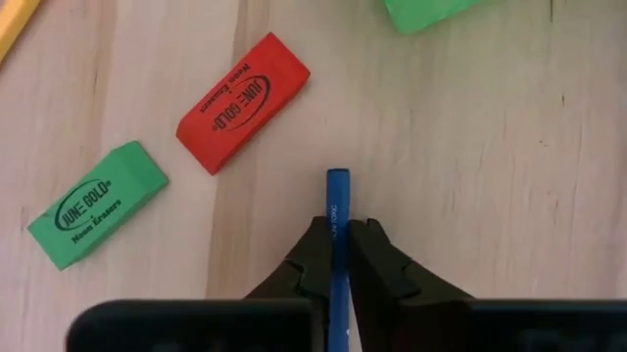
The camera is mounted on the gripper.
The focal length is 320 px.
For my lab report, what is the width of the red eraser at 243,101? 0.7 inches
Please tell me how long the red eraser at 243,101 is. 1.6 inches
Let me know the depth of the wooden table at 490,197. 3.5 inches
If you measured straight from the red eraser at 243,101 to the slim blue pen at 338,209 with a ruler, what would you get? 1.7 inches
